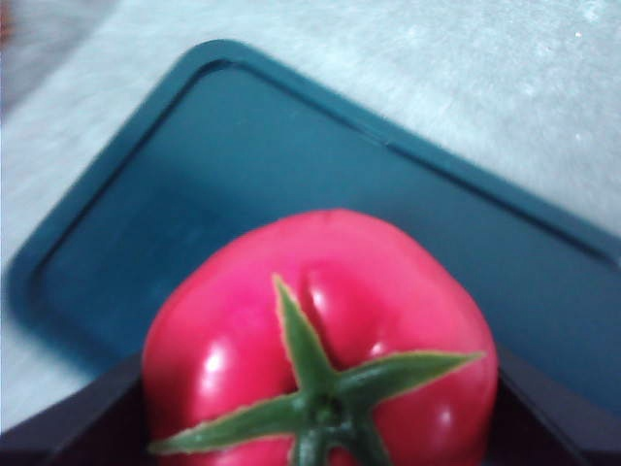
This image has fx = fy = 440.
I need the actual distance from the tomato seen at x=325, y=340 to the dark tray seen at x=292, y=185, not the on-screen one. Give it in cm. 12.2 cm
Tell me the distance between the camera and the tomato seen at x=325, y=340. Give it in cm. 8.4 cm
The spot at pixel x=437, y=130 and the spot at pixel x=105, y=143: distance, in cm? 15.7 cm
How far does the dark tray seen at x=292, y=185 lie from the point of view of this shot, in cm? 19.7 cm
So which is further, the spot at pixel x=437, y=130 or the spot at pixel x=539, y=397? the spot at pixel x=437, y=130
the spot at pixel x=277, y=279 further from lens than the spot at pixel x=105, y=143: nope
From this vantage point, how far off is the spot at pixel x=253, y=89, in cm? 21.3 cm
